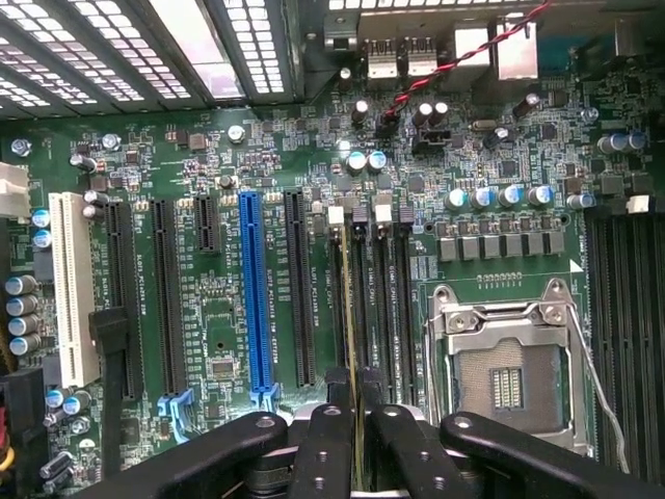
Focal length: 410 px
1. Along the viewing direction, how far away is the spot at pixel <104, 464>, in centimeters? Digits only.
18.5
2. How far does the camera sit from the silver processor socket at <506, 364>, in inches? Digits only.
7.7
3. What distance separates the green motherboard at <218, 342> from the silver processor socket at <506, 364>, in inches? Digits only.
5.4
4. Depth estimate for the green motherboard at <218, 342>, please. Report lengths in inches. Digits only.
7.6
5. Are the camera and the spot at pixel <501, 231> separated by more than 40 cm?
No.
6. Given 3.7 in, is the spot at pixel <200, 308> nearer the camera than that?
No.
